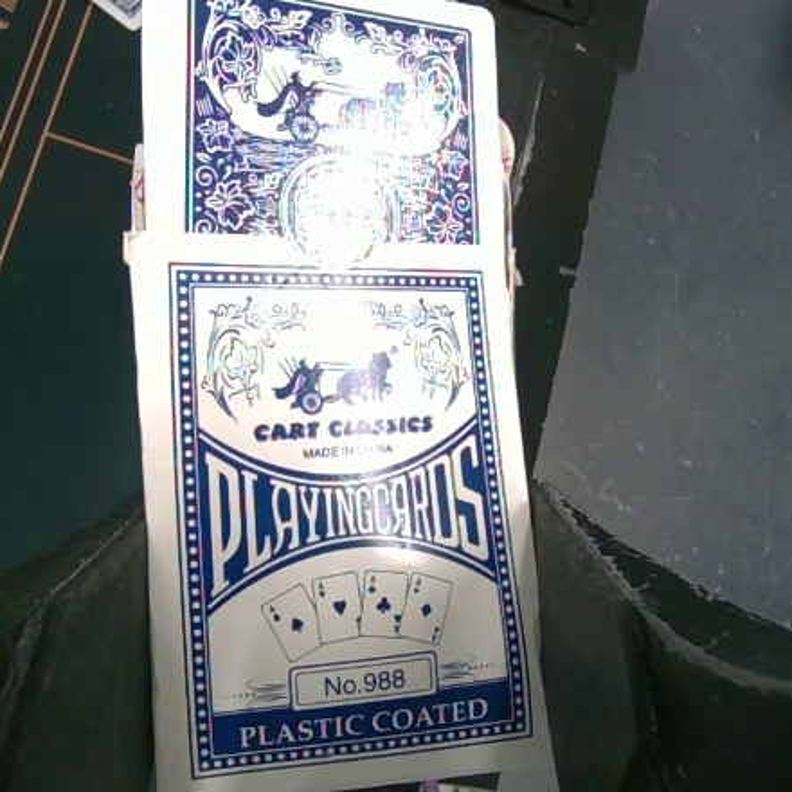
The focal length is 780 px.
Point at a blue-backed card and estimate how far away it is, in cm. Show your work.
Position in the image: (321, 80)
Opposite edges: (144, 98), (495, 98)
Size in pixels = 495 − 144 = 351 px
Real size ≈ 6.2 cm
Depth = focal length × real size ÷ size in pixels = 780 × 6.2 ÷ 351 = 13.8 cm
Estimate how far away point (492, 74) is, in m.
0.14
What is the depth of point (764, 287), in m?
0.52
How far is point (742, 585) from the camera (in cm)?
48.9
